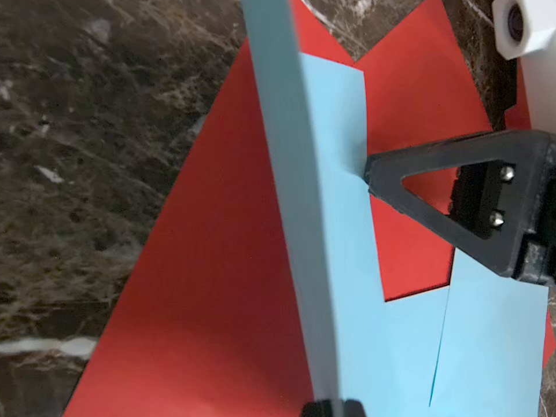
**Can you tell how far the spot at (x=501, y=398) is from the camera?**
about 11.5 in

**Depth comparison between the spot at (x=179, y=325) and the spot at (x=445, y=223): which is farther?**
the spot at (x=445, y=223)

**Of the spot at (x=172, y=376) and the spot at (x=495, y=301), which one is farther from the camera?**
the spot at (x=495, y=301)

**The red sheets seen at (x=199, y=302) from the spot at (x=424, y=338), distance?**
about 6.0 in

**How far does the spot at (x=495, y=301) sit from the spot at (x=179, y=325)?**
about 10.2 in

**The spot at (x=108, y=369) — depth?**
about 5.4 in

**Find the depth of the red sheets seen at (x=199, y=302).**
about 6.1 in

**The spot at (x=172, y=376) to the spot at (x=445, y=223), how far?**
about 5.1 in

